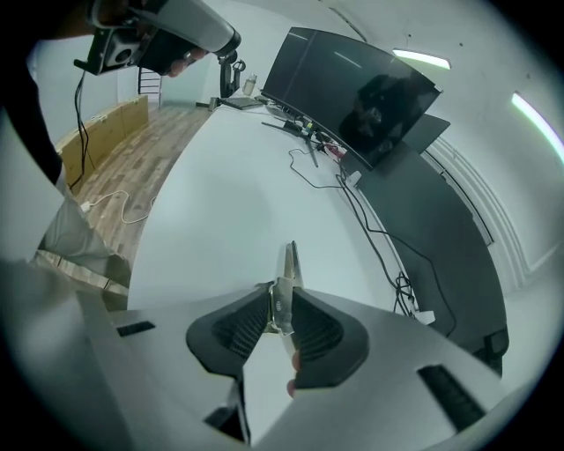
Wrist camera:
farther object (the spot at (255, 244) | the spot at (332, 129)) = the spot at (332, 129)
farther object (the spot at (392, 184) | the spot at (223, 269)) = the spot at (392, 184)
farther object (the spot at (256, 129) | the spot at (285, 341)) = the spot at (256, 129)
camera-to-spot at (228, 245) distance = 17.1 centimeters
